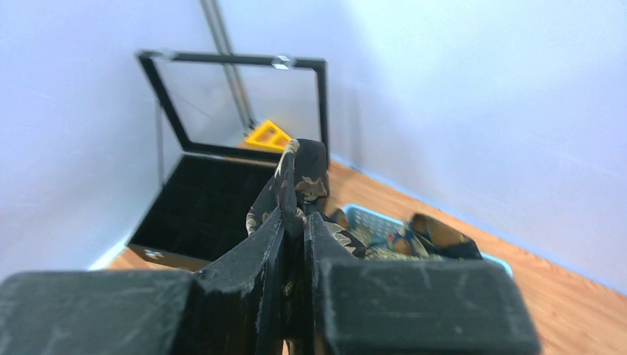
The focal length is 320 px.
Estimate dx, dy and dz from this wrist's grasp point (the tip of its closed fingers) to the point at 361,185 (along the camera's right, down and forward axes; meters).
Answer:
(0.125, 0.004, 0.594)

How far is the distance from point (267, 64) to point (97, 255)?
592mm

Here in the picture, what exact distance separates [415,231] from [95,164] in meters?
0.631

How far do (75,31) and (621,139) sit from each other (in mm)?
804

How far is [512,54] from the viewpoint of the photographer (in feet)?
1.322

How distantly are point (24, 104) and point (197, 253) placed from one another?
14.58 inches

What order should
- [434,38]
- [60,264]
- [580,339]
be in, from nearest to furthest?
[434,38] < [580,339] < [60,264]

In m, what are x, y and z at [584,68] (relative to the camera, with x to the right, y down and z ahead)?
(0.322, -0.126, 0.368)

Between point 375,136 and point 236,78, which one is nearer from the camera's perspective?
point 375,136

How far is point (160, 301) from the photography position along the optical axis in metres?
0.034

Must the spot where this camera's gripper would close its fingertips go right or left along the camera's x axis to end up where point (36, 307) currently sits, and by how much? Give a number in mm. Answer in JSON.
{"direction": "left", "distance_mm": 21}

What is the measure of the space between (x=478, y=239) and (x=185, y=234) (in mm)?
585

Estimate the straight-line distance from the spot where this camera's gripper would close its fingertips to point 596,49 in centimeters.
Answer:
41.3

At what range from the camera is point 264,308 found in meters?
0.079

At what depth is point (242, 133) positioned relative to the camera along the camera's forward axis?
0.903 m

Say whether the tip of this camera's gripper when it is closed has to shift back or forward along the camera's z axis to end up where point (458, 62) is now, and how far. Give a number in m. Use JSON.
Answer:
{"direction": "forward", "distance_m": 0.302}

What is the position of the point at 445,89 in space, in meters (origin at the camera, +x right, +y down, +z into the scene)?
(0.210, -0.133, 0.491)

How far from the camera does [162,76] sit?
2.040 ft

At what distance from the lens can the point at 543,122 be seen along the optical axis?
43.5cm

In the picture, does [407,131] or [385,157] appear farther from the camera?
[385,157]

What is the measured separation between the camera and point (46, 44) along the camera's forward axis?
19.32 inches

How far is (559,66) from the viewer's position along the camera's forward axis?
14.99 inches

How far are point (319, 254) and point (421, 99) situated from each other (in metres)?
0.501

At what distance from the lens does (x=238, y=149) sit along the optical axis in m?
0.717

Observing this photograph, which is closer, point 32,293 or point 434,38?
point 32,293

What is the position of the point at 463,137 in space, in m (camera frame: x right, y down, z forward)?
(0.257, -0.063, 0.529)

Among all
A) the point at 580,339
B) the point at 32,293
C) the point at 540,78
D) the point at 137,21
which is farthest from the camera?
the point at 137,21
